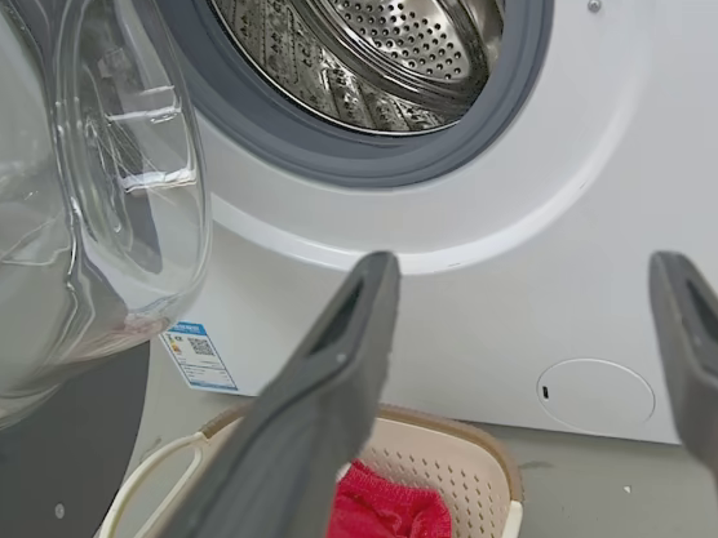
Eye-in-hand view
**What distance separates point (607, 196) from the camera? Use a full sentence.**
The camera sees point (607, 196) at a depth of 45.0 centimetres.

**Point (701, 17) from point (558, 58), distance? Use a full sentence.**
A string stretched from point (701, 17) to point (558, 58) would measure 10.3 centimetres.

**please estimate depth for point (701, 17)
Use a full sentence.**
The estimated depth of point (701, 17) from the camera is 34.8 centimetres.

